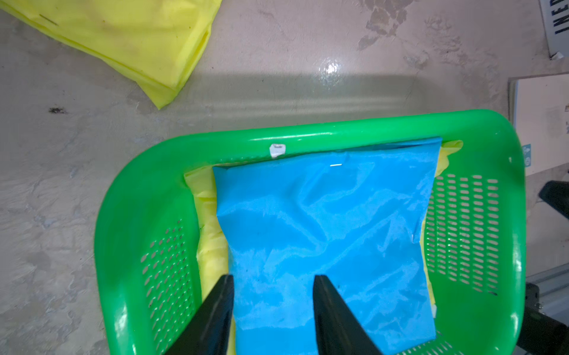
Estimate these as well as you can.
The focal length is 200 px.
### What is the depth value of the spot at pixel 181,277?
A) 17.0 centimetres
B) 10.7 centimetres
A)

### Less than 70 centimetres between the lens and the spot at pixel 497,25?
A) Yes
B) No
A)

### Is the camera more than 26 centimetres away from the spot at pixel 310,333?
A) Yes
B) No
B)

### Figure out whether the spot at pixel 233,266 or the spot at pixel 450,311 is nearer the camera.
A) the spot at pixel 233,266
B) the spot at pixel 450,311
A)

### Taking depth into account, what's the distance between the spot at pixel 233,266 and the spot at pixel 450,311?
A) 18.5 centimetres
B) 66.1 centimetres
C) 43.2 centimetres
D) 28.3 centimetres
D)

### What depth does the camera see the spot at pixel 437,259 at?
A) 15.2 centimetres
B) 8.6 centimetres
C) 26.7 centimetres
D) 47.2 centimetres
C)

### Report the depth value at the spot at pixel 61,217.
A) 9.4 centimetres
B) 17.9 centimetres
B)

